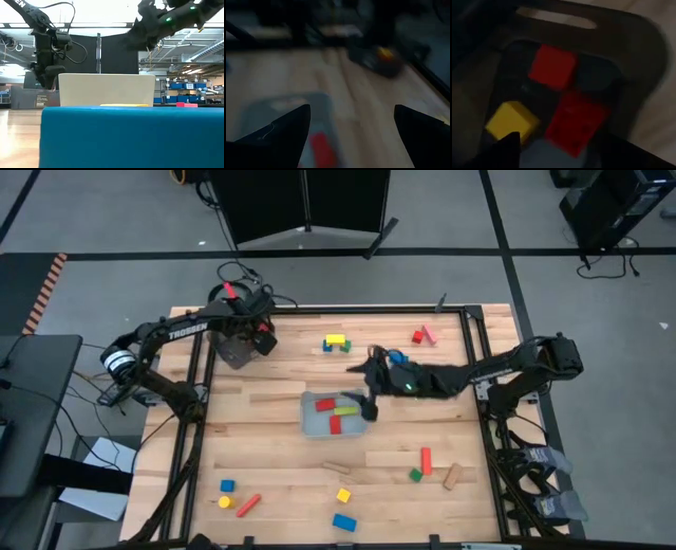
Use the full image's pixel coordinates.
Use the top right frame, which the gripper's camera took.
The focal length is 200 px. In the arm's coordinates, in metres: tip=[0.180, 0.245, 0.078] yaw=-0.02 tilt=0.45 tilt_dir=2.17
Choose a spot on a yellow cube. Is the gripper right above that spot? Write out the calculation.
Yellow cube: pixel (512, 120)
Where the gripper would land: (571, 134)
Error right in the picture: about -0.048 m
Error up in the picture: about 0.009 m
Picture right, in the arm's axes = (cos(yaw), sin(yaw)) = (cos(-0.02), sin(-0.02)) = (1.000, -0.020)
Picture up, in the arm's axes = (-sin(yaw), cos(yaw)) = (0.020, 1.000)
Move = error right * picture right + error up * picture up = -0.048 * (1.000, -0.020) + 0.009 * (0.020, 1.000) = (-0.048, 0.010) m
New position = tip + move = (0.180, 0.245) + (-0.048, 0.010) = (0.132, 0.255) m
Length of the move = sqrt((-0.048)^2 + 0.010^2) = 0.049 m
Lined up (within 0.02 m)? 0.049 >= 0.02, so no
